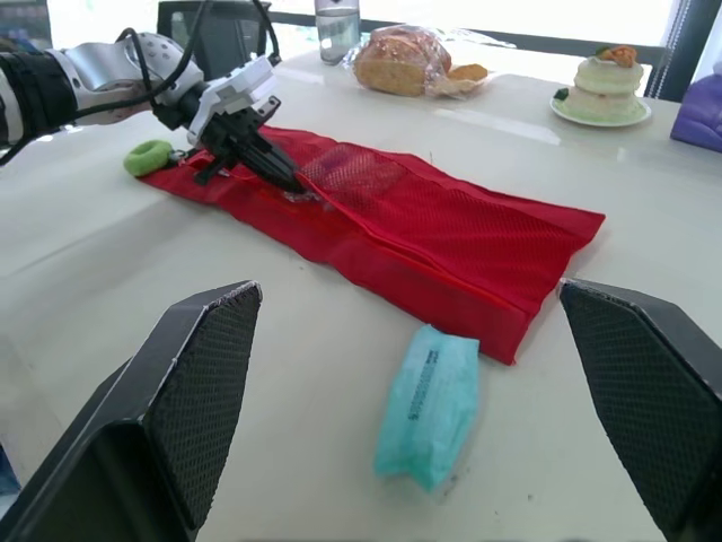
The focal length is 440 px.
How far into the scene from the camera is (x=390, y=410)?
245mm

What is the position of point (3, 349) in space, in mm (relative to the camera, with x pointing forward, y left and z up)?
(324, 269, -60)

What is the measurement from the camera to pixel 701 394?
6.0cm

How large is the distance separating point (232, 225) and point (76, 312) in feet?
0.499

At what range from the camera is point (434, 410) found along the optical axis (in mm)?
236

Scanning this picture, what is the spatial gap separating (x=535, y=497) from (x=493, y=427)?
4.2cm

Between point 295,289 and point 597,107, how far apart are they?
0.440m

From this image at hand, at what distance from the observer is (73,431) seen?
0.183ft

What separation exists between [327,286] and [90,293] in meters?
0.203

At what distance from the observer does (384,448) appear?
23.1 centimetres

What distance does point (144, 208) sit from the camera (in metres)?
0.465

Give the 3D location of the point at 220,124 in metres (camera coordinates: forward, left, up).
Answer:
(0.403, 0.131, 0.134)

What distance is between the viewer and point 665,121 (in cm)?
55.1

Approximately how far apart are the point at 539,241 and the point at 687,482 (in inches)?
12.56

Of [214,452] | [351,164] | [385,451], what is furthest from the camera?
[351,164]

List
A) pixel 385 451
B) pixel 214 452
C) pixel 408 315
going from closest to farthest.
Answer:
pixel 214 452, pixel 385 451, pixel 408 315

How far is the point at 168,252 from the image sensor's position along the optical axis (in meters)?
0.402

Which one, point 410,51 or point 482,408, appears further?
point 410,51

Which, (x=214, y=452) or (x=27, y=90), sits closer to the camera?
(x=214, y=452)

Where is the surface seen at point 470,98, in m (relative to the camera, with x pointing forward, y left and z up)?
(0.641, -0.159, 0.251)

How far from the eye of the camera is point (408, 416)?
0.237m

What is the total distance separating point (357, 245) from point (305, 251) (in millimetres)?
48
